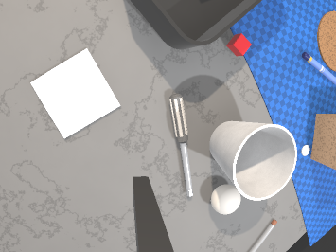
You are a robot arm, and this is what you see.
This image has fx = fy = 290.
How far off is the tile at pixel (75,93) from whoever took this picture (millimeters)? Leave out the unit. Answer: 334
Next, the distance between the tile at pixel (75,93) and the ball at pixel (225,199). In millimeters, please. Leave out the unit. Answer: 240
Give the 3D distance separating the screwdriver at pixel (182,135) and the cube at pixel (239,45). In millimeters, please. Leave out the unit. Answer: 138
please estimate depth for the coin at pixel (305,150)
In millimeters, please. Leave out the unit. Answer: 439
Need depth of the cube at pixel (239,45) from the camera. In millimeters, please. Leave out the unit. Answer: 355
How far is the screwdriver at pixel (182,135) from where the picture was taken (millimeters)? Leave out the unit. Answer: 364
Looking at this photo, is the cup at pixel (256,158) or the spot at (123,4) farther from where the picture was taken? Answer: cup at pixel (256,158)
